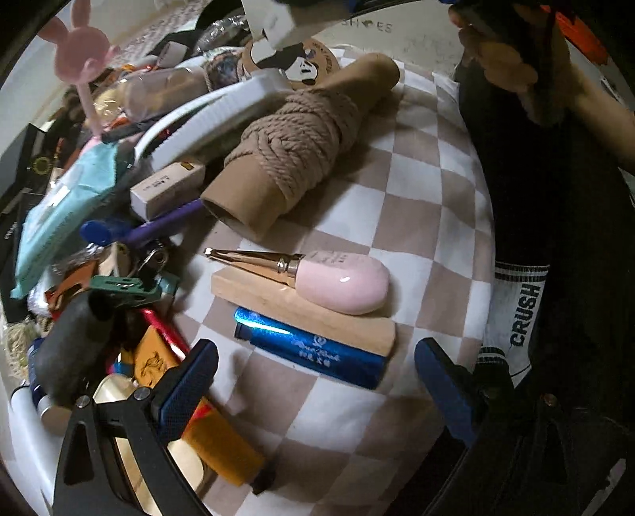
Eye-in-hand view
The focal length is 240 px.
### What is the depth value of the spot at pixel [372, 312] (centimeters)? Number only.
11.5

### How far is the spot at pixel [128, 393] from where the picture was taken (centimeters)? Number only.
9.5

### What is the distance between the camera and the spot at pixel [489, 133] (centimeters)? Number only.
16.8

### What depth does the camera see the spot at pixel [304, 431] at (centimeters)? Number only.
10.7

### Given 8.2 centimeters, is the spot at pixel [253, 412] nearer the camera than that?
no

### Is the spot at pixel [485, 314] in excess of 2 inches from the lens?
yes

